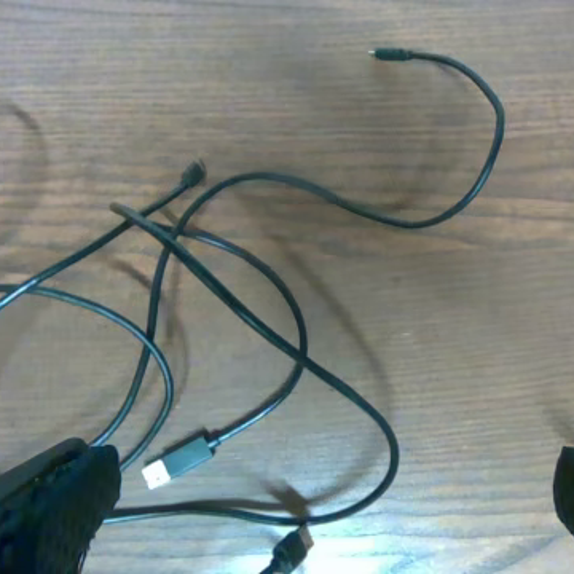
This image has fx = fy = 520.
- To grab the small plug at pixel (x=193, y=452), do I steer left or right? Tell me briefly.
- Looks like left.
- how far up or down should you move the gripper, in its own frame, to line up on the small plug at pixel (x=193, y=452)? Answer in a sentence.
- Go 14.3 cm down.
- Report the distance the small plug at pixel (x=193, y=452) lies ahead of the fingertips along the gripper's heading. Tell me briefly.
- Approximately 15.4 cm.
